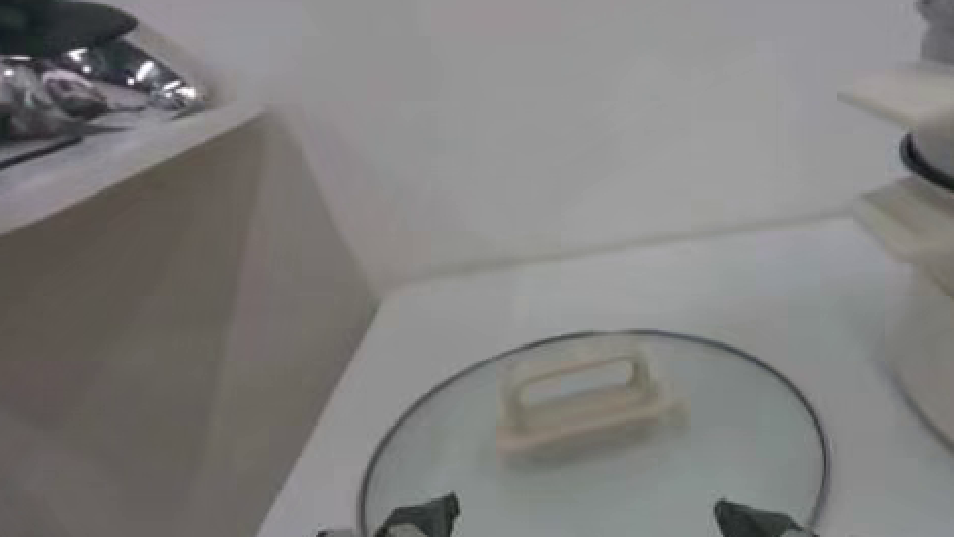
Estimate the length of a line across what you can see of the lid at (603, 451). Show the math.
Actual span ≈ 28.4 cm
Opposite edges: (377, 451), (827, 451)
Apparent span = 827 - 377 = 450 px
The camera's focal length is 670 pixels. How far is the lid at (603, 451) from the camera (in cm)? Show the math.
Distance = focal length * actual span / apparent span = 670 * 28.4 / 450 = 42.3 cm
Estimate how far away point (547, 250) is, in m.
0.69
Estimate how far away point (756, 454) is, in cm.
39.0
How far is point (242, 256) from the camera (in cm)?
68.9
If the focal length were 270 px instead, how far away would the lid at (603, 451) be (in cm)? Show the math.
Distance = focal length * actual span / apparent span = 270 * 28.4 / 450 = 17.0 cm
